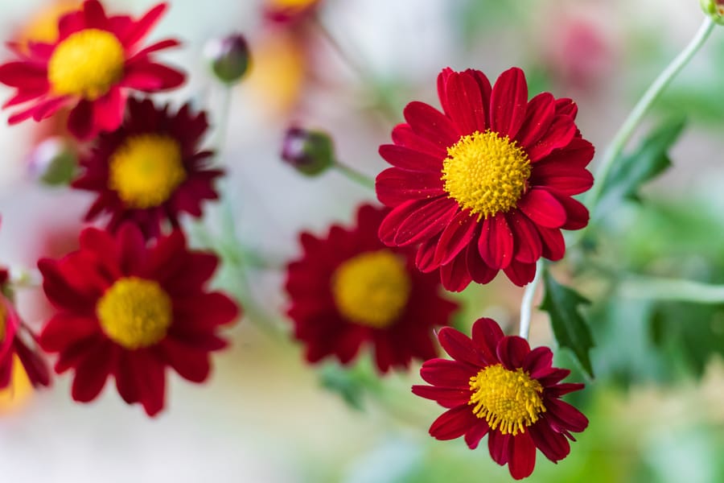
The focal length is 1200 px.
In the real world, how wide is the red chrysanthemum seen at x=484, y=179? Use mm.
Close to 45 mm.
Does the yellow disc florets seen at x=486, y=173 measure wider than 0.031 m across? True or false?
false
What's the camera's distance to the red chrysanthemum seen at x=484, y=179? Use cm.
It's about 24.8 cm away.
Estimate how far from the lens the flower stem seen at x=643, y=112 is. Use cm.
Depth: 27.5 cm.
